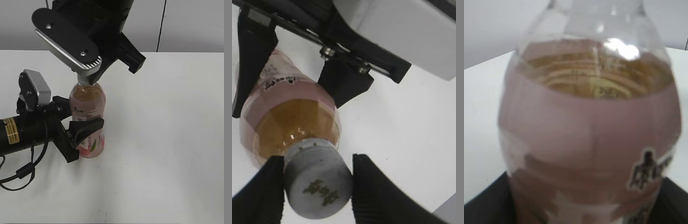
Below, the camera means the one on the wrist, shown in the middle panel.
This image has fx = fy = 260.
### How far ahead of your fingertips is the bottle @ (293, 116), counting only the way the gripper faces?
Roughly 2.1cm.

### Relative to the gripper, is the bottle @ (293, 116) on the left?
yes

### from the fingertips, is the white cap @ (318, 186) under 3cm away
yes

